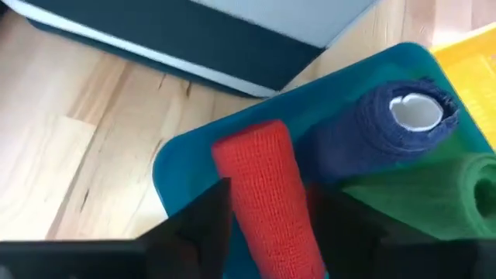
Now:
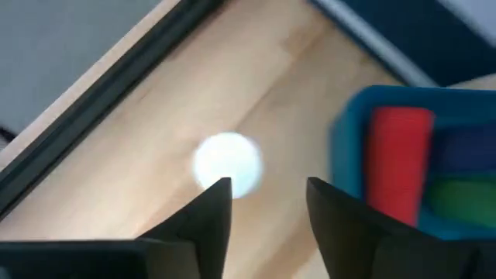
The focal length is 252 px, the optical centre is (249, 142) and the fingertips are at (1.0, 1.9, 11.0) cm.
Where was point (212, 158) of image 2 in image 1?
out of view
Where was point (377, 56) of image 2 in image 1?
[203, 78]
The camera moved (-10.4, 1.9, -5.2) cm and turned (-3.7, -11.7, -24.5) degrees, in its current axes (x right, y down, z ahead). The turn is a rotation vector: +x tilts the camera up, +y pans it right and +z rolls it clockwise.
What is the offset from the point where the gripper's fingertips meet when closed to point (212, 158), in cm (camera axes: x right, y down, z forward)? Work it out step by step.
In image 1: out of view, so can't triangulate
Depth by eye ≈ 16.9 cm
Right of the camera = (x - centre x) × depth / focal length = (212 - 249) × 16.9 / 252 = -2.5 cm
Down from the camera = (y - centre y) × depth / focal length = (158 - 142) × 16.9 / 252 = 1.1 cm
From the fingertips = (right, down, depth) - fingertips = (-2.5, 1.1, 16.9) - (1.0, 1.9, 11.0) = (-3.5, -0.8, 5.9) cm
Would closing now pinch that exact spot? no
